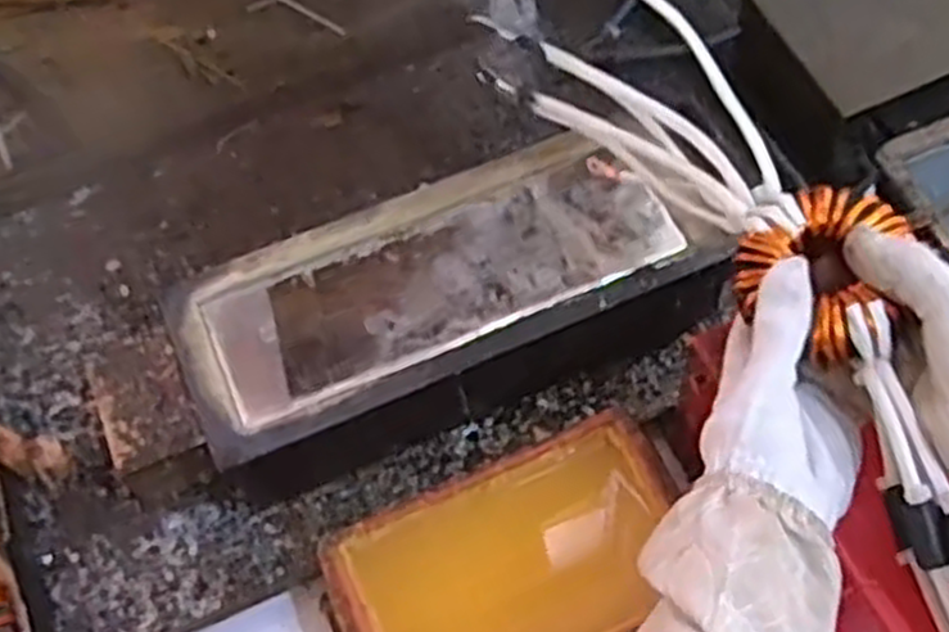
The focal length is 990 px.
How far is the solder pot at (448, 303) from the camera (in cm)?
66.2
